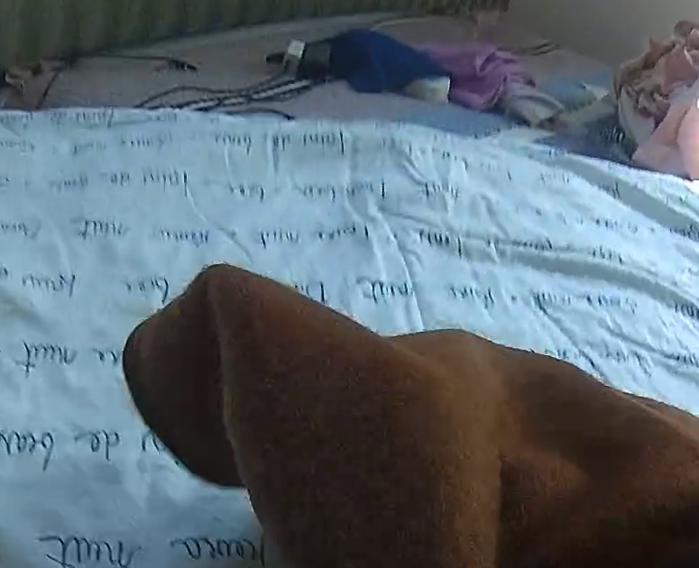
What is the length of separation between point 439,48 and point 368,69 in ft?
0.669

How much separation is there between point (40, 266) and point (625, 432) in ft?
1.244

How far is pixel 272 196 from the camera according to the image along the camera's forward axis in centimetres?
53.9

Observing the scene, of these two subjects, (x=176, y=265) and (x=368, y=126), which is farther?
(x=368, y=126)

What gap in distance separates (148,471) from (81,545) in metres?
0.052

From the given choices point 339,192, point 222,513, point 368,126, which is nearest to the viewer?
point 222,513

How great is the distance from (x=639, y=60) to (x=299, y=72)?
0.599 metres

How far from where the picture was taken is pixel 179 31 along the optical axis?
1.168 metres

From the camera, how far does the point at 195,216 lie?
1.629ft

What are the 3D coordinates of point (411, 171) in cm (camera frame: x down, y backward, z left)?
(-9.9, -58.5, -5.3)

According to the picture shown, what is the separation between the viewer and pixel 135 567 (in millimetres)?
253

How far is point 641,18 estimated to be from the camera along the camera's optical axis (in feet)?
6.262

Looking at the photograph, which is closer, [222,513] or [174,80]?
[222,513]

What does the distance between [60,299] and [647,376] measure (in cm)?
38.7

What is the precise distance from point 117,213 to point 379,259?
195mm

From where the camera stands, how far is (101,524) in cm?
26.9

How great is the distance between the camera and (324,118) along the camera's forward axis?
900 millimetres

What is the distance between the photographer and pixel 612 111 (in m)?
1.267

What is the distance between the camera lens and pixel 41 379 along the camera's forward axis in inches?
13.33

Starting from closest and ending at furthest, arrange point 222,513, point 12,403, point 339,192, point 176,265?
point 222,513 → point 12,403 → point 176,265 → point 339,192

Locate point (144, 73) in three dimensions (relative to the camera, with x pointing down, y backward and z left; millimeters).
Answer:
(-340, -995, 322)

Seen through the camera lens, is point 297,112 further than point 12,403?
Yes

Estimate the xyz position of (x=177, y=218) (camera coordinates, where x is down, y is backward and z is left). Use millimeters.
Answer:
(-51, -490, 128)
